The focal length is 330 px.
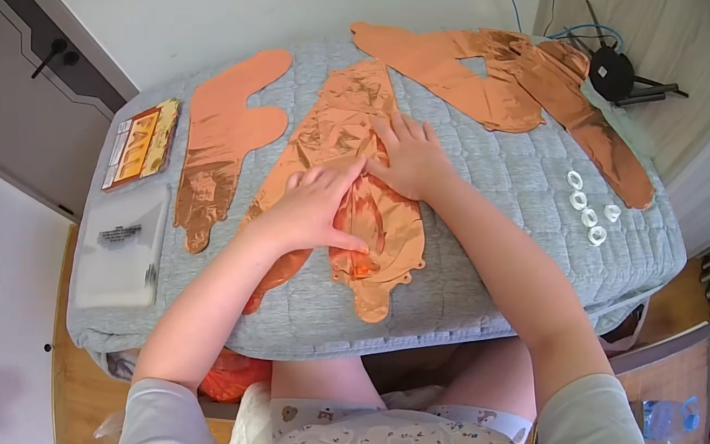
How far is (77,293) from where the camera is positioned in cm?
44.0

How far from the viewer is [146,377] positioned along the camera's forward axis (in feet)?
0.97

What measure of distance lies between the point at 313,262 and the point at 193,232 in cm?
19.9

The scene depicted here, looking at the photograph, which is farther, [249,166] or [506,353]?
[506,353]

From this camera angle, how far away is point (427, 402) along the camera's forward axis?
58.8 centimetres

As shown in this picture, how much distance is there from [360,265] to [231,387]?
48.6cm

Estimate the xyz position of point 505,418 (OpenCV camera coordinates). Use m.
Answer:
(0.289, 0.335, 0.478)

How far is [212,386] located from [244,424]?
4.64 inches

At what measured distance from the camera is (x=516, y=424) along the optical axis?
0.47 meters

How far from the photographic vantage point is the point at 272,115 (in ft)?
1.81

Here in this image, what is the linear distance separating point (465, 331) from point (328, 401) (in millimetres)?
282

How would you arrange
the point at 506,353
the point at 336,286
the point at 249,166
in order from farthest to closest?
the point at 506,353 > the point at 249,166 > the point at 336,286

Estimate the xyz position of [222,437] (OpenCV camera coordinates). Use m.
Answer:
(-0.302, 0.500, 0.609)

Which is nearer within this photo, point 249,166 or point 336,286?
point 336,286

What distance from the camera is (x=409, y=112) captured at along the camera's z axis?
0.52 meters

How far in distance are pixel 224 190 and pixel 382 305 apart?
0.30 meters

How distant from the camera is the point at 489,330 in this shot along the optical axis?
56.7 cm

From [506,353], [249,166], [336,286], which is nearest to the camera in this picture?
[336,286]

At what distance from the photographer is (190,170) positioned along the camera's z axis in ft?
1.71

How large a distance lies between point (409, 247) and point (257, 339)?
0.791ft

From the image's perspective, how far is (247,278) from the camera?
34.8 centimetres

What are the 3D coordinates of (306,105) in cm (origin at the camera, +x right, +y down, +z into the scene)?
(-7.9, -20.6, 55.2)
